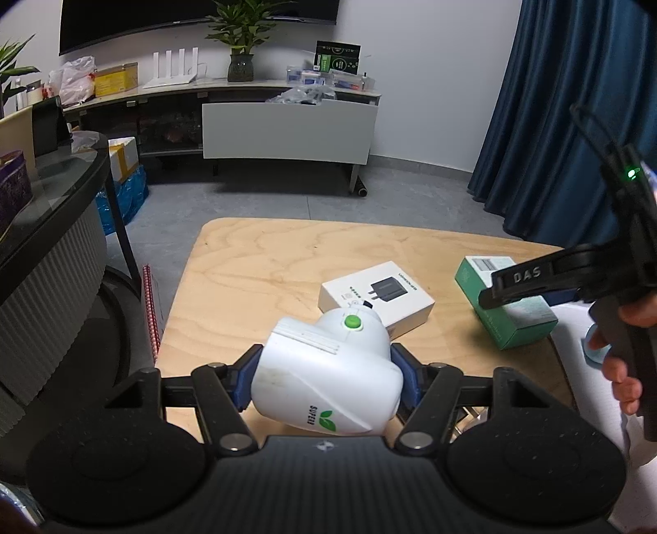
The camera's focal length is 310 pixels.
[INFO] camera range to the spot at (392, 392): 4.2 inches
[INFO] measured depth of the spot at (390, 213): 48.2 inches
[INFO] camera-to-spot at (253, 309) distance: 9.6 inches
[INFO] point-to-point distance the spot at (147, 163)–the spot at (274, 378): 61.0 inches
